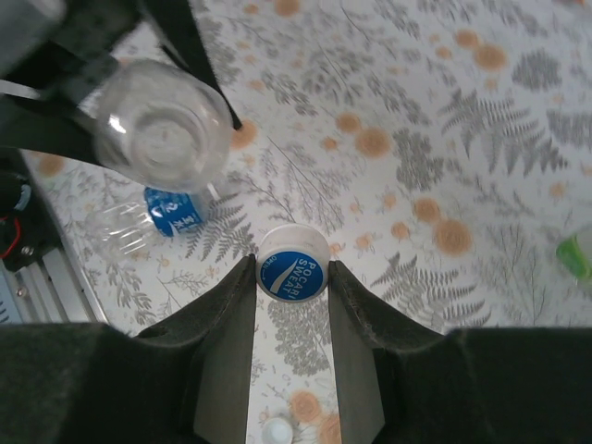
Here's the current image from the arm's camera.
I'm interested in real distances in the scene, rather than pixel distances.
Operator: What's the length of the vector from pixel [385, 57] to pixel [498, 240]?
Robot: 278 mm
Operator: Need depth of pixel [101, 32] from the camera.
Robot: 173 mm
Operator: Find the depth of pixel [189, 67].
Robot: 199 mm
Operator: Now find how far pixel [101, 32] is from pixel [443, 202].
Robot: 363 mm
